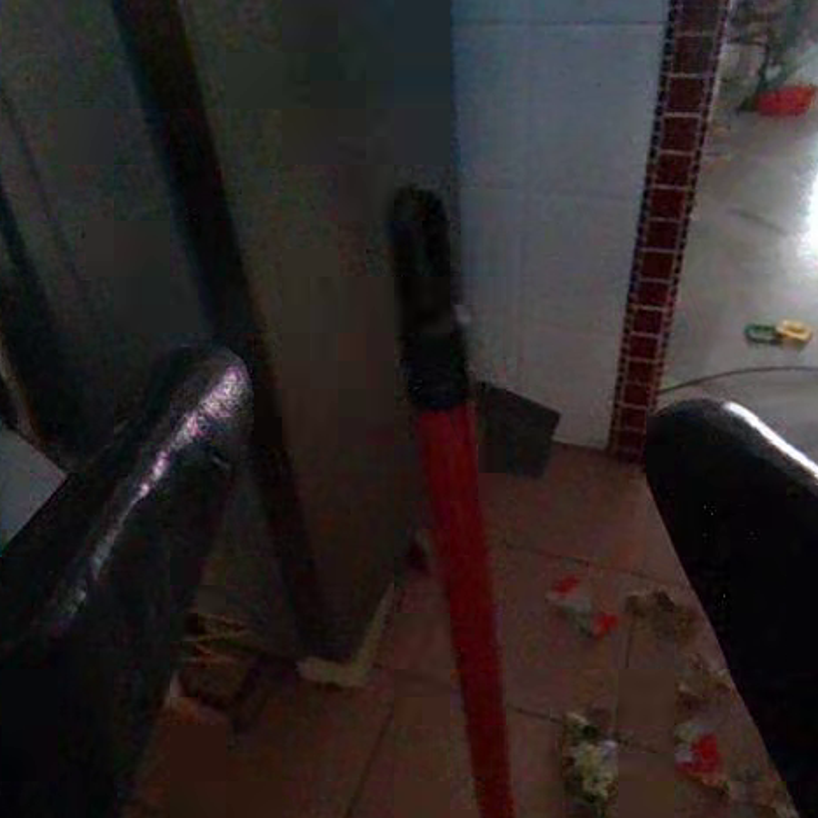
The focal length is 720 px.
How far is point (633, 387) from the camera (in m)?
1.249
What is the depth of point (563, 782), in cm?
87.9
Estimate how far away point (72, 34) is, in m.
0.520
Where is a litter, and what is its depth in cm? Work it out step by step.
Pixel: (591, 759)
Opposite edges: (563, 763), (617, 763)
Span in the image = 617 - 563 = 54 px
Real span ≈ 6.6 cm
Depth = focal length * real span / span in the image = 720 * 6.6 / 54 = 88.0 cm
